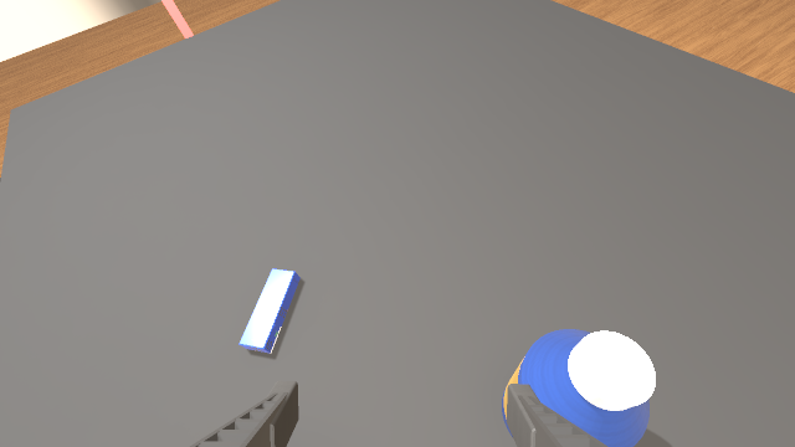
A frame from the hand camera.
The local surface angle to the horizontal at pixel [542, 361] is 59 deg.
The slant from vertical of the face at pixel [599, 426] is 31 deg.
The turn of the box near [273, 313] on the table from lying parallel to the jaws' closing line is 79 deg.
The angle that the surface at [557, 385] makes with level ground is 59 deg.
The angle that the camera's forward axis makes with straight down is 36 deg.
